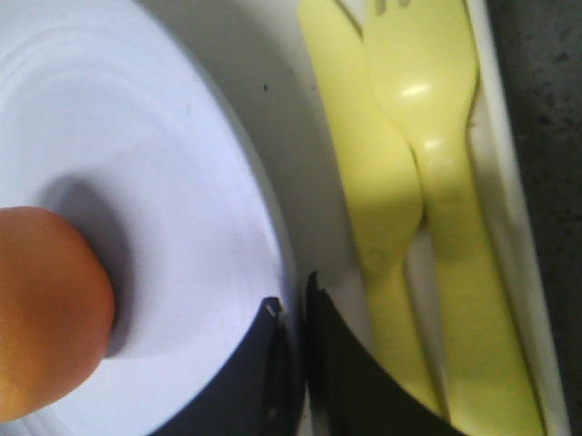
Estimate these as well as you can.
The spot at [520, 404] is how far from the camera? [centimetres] It's roughly 10.3 centimetres from the lens.
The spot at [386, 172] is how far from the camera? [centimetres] It's roughly 11.5 centimetres from the lens.
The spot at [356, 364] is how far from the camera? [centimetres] It's roughly 8.0 centimetres from the lens.
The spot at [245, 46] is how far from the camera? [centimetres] It's roughly 14.2 centimetres from the lens.
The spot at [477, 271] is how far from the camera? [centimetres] It's roughly 10.5 centimetres from the lens.
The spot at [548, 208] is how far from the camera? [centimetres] It's roughly 10.5 centimetres from the lens.
